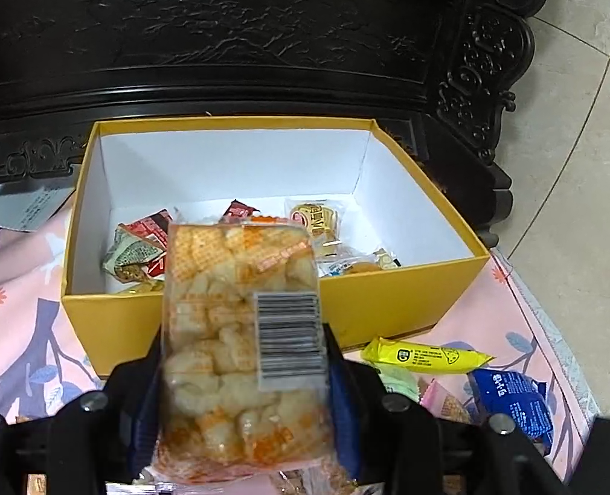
[request] From where this photo was taken, how far away is the point at (44,193)? Report lengths in millimeters. Leave out the unit.
[reply] 387
[request] Compute the depth of the point at (255,381) in camera coordinates. Report lengths in millimeters. Leave out the unit.
[reply] 89
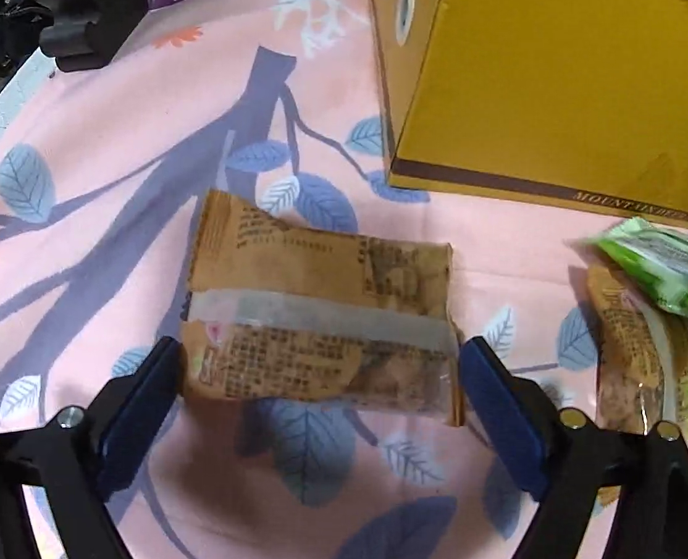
[request] From where this photo was taken, how far away is the point at (507,532)? Report lengths in millimeters. Leave out the unit.
[reply] 103
[request] Compute the depth of the point at (105,281) in camera coordinates. Report lengths in millimeters. Leave out the unit.
[reply] 120
